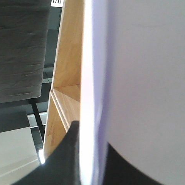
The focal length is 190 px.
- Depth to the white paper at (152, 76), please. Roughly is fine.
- Roughly 22 cm.
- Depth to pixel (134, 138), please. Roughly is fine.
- Roughly 24 cm.
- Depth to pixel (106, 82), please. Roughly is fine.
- Roughly 20 cm.
